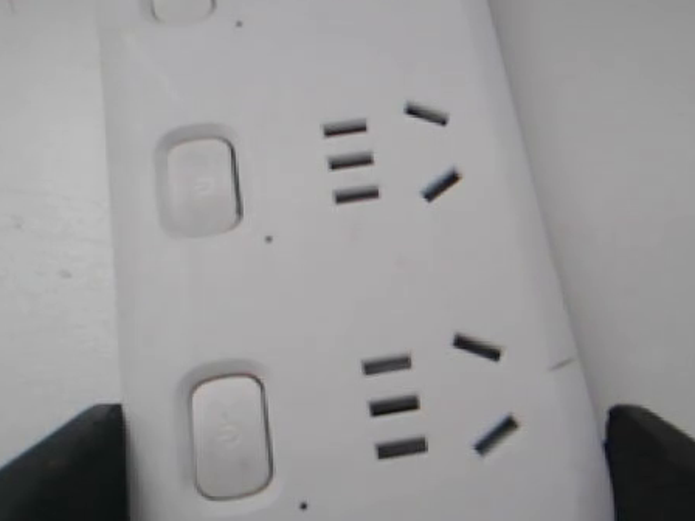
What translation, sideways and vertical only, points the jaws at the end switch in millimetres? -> 20 mm to the left; 14 mm up
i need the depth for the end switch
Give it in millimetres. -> 109 mm
